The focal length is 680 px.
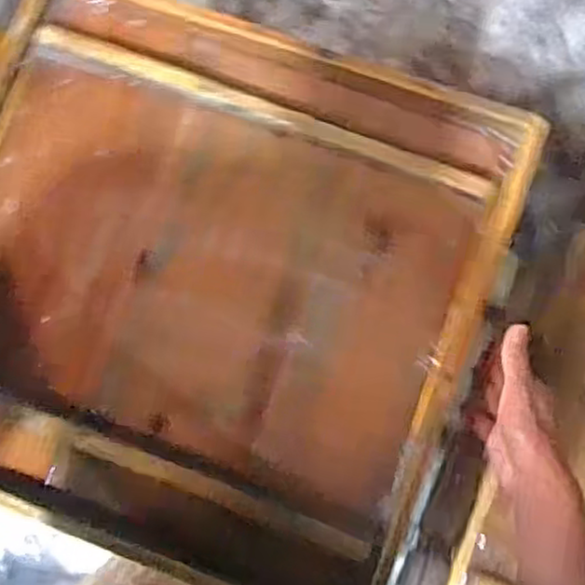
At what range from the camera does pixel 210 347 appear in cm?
70.4

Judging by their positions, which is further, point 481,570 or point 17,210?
point 481,570

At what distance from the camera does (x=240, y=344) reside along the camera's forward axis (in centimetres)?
70.0

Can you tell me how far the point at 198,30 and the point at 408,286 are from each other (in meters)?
0.353

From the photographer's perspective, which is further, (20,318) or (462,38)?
(462,38)

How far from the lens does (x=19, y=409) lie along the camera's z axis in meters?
0.673

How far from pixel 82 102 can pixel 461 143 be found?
404 millimetres

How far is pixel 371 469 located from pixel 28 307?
1.306 ft

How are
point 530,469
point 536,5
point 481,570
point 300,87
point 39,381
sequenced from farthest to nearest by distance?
point 536,5
point 481,570
point 300,87
point 39,381
point 530,469

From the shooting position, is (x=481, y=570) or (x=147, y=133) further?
(x=481, y=570)

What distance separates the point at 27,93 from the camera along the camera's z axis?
70.0 centimetres

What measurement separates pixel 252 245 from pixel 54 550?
3.435ft

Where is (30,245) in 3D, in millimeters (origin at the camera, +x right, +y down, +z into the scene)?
(-281, -51, 699)

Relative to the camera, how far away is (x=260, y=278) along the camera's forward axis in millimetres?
702

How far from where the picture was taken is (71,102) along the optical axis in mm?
710

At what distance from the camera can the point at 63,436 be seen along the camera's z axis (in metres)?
0.683

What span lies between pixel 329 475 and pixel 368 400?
8.8cm

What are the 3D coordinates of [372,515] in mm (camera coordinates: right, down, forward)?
(79, 227, 710)

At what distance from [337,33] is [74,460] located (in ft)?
4.606

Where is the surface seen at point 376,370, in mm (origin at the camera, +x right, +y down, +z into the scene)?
(85, 81, 728)

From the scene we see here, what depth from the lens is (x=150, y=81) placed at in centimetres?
71.7

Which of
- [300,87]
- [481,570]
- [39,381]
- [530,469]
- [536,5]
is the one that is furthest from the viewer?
[536,5]

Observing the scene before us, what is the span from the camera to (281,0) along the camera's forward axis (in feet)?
5.653
